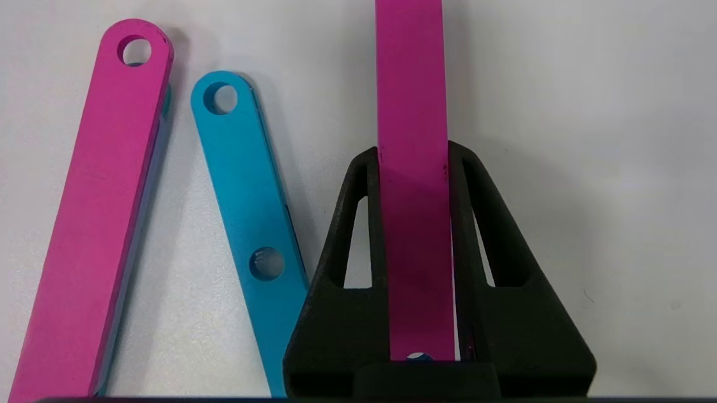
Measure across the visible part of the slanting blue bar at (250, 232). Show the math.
Real size: about 1.9 cm
Edges: (227, 239), (291, 222)
Apparent size = sqrt((291 - 227)^2 + (239 - 222)^2) = 66 px
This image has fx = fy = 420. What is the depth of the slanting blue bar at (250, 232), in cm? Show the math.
Depth = focal length * real size / apparent size = 420 * 1.9 / 66 = 12.1 cm
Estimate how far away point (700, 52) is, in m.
0.139
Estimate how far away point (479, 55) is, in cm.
13.6
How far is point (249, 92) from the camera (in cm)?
12.5
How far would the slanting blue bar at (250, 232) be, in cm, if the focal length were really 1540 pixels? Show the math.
Depth = focal length * real size / apparent size = 1540 * 1.9 / 66 = 44.3 cm
